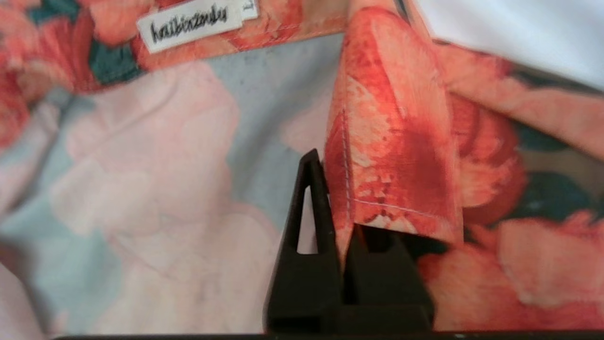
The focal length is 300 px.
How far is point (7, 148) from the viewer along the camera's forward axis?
16.2cm

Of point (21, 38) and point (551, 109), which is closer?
point (551, 109)

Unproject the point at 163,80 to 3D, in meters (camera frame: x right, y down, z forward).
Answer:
(-0.075, -0.047, 0.158)

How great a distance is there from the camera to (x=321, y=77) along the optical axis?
0.471ft

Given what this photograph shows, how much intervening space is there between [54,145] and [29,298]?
76 millimetres

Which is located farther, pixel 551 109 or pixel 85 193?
pixel 85 193

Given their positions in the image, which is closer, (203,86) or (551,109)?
(551,109)

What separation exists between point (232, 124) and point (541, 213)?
137mm

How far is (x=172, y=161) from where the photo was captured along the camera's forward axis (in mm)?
150

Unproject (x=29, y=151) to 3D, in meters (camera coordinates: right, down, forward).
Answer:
(-0.147, -0.010, 0.160)

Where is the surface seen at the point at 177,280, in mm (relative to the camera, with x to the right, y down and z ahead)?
(-59, 51, 140)

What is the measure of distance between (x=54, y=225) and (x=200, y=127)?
3.49 inches

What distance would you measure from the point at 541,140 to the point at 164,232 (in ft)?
0.559

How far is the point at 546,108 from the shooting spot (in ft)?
0.404

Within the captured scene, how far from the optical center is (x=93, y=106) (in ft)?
0.526

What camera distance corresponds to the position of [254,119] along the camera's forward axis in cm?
14.7

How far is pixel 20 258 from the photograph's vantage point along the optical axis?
14.7 centimetres

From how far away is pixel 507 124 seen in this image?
0.126 metres

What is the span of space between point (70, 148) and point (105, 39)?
0.195 feet

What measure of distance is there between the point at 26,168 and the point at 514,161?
0.768ft

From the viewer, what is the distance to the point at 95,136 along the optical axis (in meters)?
0.158
